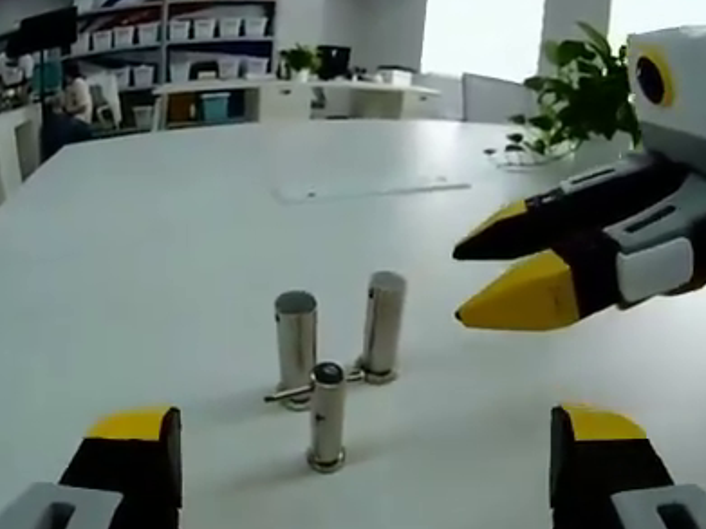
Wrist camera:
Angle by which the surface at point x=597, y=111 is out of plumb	14 deg
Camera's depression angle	30 deg
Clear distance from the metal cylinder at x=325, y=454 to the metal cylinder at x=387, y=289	5.5 centimetres
